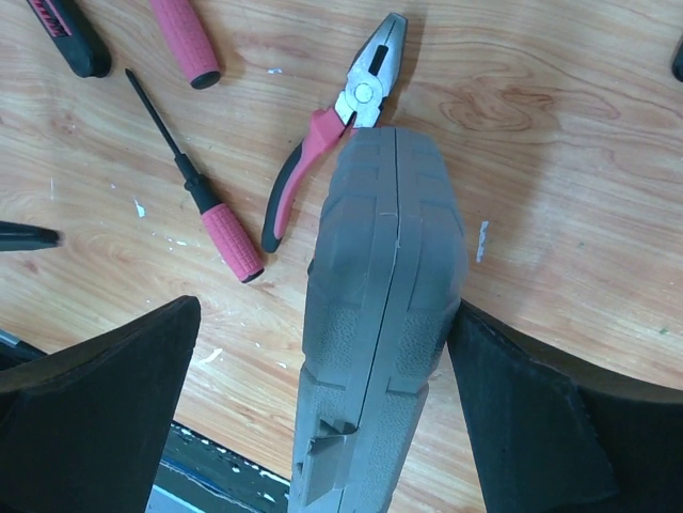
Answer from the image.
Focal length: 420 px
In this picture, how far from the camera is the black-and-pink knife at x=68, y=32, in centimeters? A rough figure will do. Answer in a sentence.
The z-distance from the camera to the black-and-pink knife at x=68, y=32 is 26 cm.
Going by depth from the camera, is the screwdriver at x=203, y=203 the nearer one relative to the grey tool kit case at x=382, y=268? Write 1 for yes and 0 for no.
0
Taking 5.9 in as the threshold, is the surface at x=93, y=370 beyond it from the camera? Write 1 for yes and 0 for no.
0
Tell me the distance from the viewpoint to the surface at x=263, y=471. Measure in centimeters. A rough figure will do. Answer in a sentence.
The range from the camera to the surface at x=263, y=471 is 41 cm.
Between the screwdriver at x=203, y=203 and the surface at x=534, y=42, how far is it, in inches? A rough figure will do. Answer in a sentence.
distance from the surface at x=534, y=42 to the screwdriver at x=203, y=203 is roughly 8 in
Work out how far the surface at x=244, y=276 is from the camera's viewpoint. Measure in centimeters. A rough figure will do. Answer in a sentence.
The camera is separated from the surface at x=244, y=276 by 28 cm.
